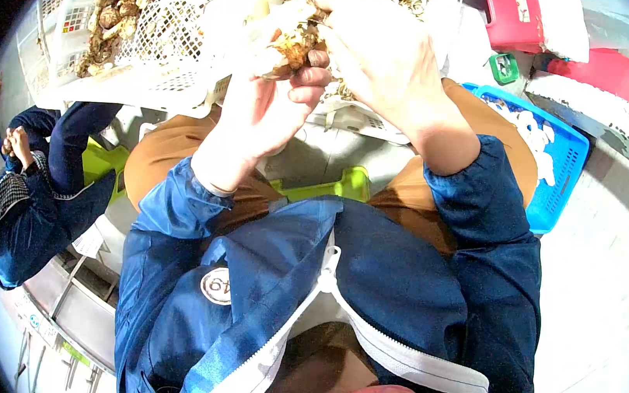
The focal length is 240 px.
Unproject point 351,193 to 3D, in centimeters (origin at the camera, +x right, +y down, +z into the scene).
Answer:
(11.2, -0.9, 71.4)

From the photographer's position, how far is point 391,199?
40.9cm

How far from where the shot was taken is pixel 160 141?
1.059 feet

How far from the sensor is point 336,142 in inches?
30.55

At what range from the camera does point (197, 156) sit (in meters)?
0.24

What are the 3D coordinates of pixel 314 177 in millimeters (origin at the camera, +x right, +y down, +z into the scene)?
(-1, -68, 854)

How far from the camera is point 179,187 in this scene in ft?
0.77

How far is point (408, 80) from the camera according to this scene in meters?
0.14

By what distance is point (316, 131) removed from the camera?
76.6 centimetres

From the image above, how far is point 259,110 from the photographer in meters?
0.22

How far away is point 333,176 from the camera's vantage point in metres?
0.84
